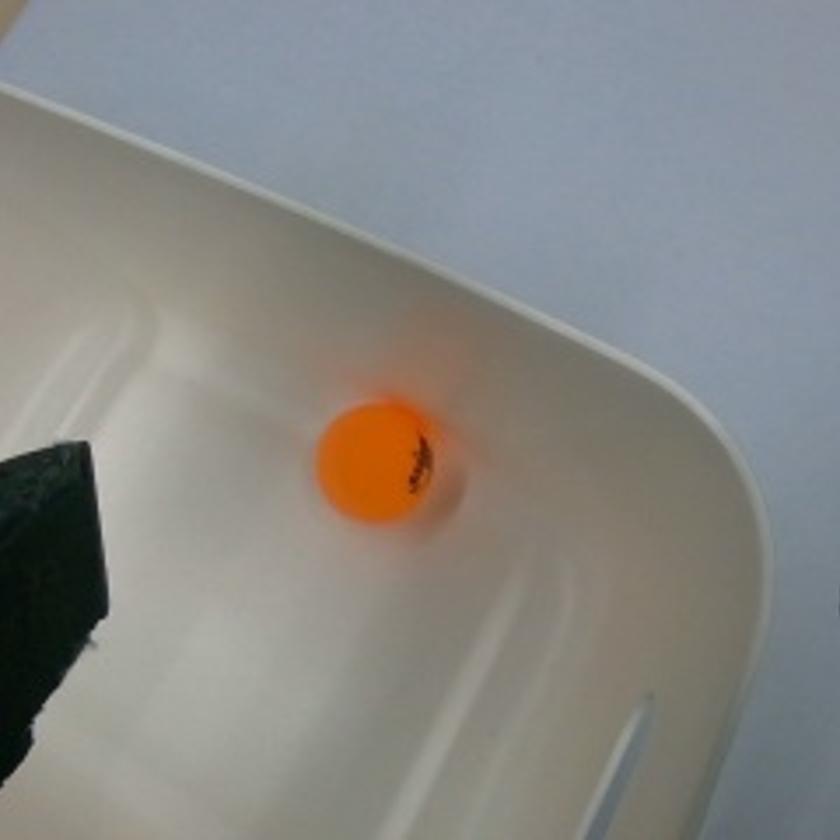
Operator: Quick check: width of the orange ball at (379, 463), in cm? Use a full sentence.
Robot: From the image, the width of the orange ball at (379, 463) is estimated at 4 centimeters.
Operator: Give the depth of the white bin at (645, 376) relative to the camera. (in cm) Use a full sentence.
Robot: In camera coordinates, the white bin at (645, 376) has a depth of 13 centimeters.
